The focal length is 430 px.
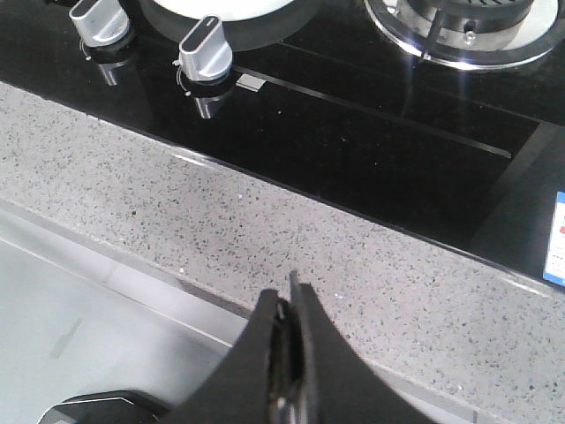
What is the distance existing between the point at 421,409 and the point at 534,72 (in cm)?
27.0

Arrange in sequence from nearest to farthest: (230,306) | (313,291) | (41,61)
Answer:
(313,291) → (230,306) → (41,61)

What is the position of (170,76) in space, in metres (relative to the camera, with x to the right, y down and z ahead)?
(-0.088, -0.101, 0.352)

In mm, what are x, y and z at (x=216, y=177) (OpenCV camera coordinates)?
(-45, -18, 311)

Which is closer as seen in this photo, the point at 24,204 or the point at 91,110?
the point at 24,204

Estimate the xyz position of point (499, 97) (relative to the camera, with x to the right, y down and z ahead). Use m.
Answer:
(0.168, -0.080, 0.336)

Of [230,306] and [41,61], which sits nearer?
[230,306]

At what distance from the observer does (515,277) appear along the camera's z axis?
274 mm

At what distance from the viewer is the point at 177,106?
338 millimetres

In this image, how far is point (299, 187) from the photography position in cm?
30.3

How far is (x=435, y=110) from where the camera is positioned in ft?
1.087

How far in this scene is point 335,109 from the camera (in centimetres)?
33.4

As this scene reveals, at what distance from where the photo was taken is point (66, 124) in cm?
33.4

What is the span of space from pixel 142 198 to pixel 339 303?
0.499ft

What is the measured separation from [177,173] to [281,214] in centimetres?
8.1

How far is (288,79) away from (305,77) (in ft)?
0.045

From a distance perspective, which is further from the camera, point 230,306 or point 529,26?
point 529,26

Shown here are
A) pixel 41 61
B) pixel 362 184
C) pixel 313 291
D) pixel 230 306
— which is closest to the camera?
pixel 313 291

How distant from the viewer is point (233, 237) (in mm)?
291

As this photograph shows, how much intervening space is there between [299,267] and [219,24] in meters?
0.190

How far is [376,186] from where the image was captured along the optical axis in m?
0.302

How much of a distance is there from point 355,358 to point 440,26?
34.2 cm

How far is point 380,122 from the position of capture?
12.90 inches
